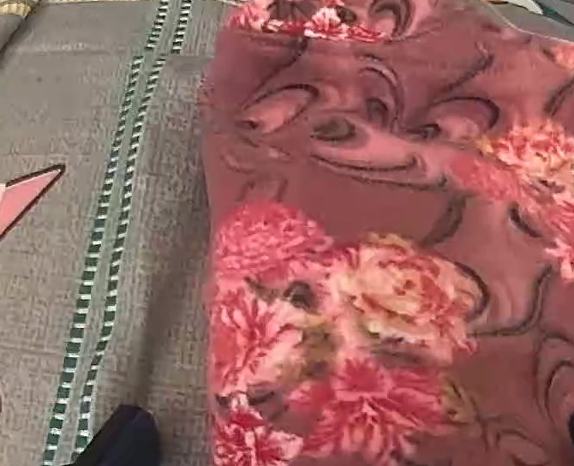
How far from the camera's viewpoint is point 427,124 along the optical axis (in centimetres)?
13.6

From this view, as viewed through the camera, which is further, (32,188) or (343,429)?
(32,188)

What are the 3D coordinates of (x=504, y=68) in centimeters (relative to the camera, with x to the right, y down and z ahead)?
(5.9, -4.7, 13.3)

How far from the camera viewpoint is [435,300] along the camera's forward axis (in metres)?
0.107

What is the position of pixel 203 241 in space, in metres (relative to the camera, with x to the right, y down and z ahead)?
(-0.023, 0.002, 0.145)

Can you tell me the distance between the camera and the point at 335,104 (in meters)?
0.135

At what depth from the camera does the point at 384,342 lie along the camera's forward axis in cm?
10.0

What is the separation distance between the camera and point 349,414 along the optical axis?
9.1 cm

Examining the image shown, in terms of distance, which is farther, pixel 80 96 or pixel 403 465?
pixel 80 96

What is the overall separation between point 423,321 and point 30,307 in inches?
4.05

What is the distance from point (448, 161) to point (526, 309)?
4.3 centimetres

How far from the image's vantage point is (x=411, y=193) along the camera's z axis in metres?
0.122

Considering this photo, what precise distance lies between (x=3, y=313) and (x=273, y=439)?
8.8 cm

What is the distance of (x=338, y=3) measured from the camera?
133mm

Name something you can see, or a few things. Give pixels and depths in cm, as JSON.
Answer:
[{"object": "grey bedsheet", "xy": [50, 231], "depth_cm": 14.4}]

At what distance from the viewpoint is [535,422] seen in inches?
3.75

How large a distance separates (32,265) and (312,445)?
96 mm

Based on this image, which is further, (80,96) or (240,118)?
(80,96)
